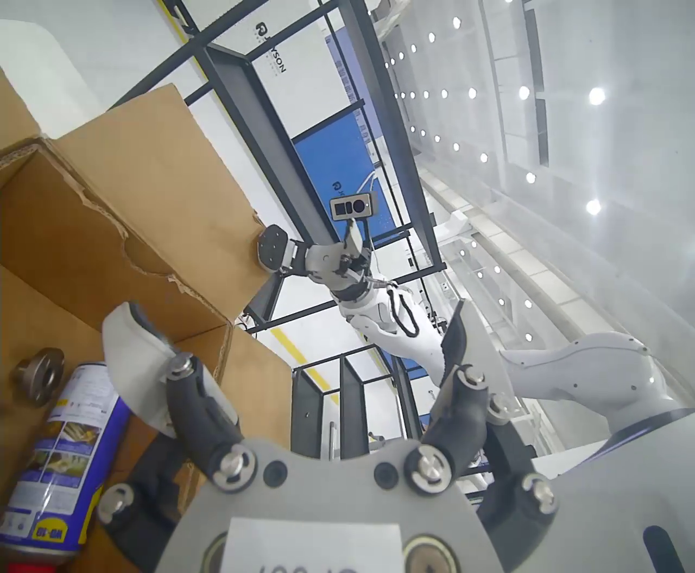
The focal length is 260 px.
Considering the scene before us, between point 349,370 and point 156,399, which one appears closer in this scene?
point 156,399

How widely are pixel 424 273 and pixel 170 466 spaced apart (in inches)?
33.92

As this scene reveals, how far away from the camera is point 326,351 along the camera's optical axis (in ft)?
8.779

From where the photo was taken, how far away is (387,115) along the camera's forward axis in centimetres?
63.4

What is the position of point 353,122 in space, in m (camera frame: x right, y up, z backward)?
(0.202, 1.618, -2.456)

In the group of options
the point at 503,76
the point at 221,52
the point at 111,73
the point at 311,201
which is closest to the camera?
the point at 221,52

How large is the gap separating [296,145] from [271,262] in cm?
267.1

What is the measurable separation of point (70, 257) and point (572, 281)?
6002 mm

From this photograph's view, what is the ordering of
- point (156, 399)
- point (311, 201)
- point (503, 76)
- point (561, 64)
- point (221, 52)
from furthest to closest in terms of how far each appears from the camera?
1. point (503, 76)
2. point (561, 64)
3. point (311, 201)
4. point (221, 52)
5. point (156, 399)

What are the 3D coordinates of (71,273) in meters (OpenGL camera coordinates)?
(-0.230, 0.016, -0.216)

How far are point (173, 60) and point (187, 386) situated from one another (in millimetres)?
751

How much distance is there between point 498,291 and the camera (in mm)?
5235

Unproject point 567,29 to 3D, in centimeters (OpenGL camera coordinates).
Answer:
(293.5, 326.8, -276.8)

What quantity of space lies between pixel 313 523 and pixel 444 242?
6.098 m

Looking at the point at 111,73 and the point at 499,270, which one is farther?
the point at 499,270

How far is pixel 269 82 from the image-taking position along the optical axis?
226.7cm

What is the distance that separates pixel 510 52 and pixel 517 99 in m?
0.661

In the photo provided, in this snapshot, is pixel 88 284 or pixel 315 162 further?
pixel 315 162

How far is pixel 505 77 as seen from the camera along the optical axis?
381.5 cm

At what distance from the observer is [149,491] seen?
6.9 centimetres

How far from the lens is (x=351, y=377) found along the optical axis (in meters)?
1.717

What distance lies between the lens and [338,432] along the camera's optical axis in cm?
203.3

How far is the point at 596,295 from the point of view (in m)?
4.058
